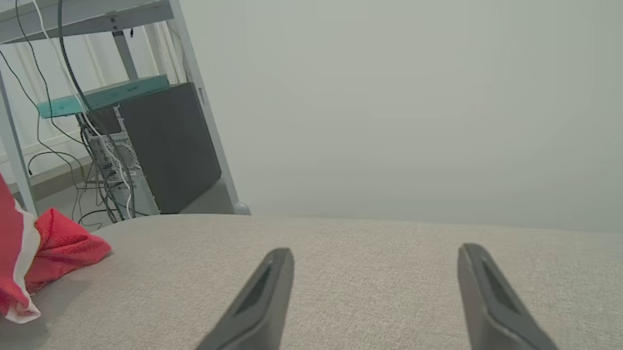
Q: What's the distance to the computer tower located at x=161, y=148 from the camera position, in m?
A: around 1.670 metres
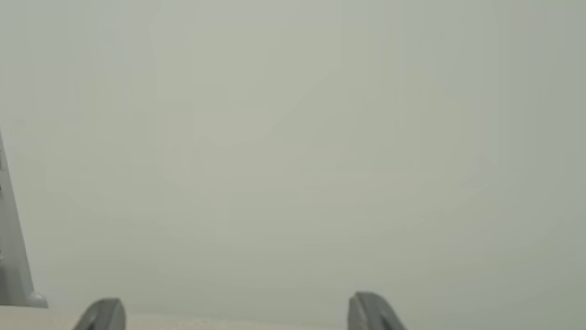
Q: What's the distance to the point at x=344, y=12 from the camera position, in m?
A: around 0.728 metres
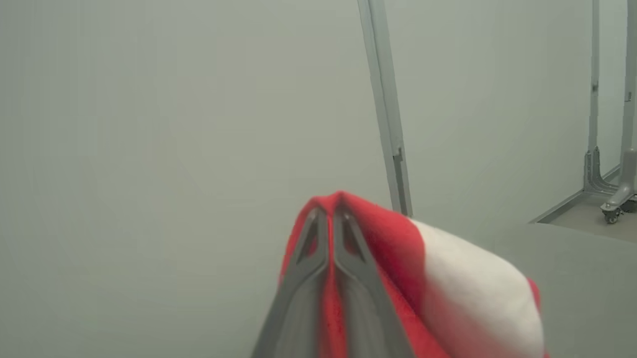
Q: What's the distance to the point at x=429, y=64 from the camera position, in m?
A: around 0.734 metres
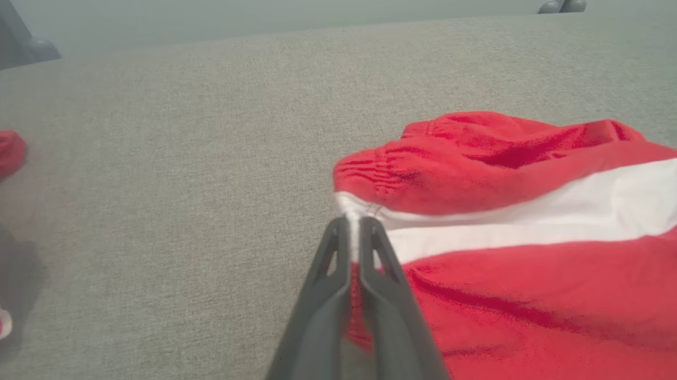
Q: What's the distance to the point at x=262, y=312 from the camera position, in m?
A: around 0.185 metres
